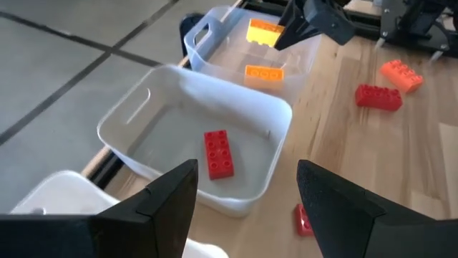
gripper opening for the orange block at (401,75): 4.0 centimeters
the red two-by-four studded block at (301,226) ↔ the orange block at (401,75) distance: 32.7 centimeters
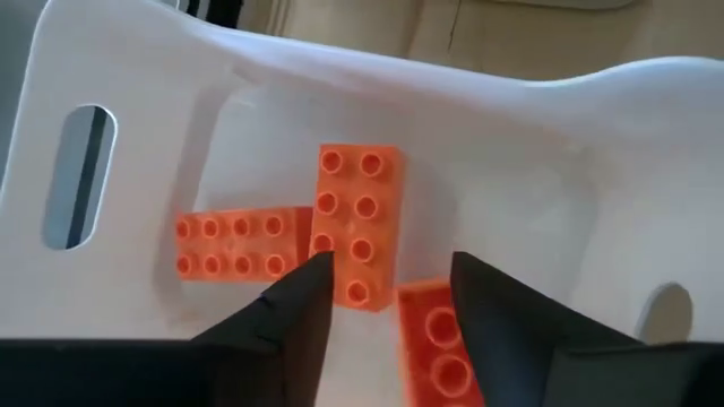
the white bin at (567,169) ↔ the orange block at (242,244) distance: 13.2 centimeters
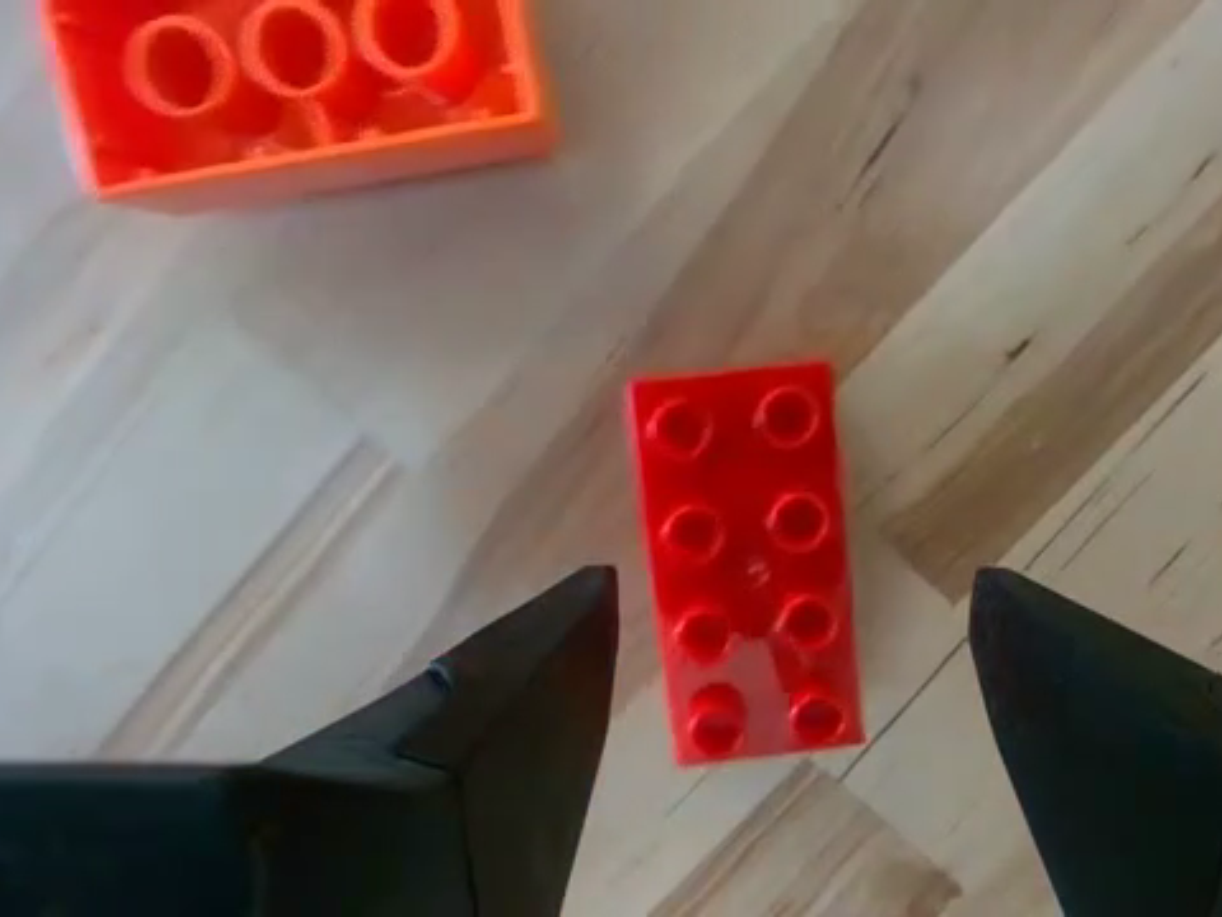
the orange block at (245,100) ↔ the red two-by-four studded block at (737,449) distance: 8.5 centimeters
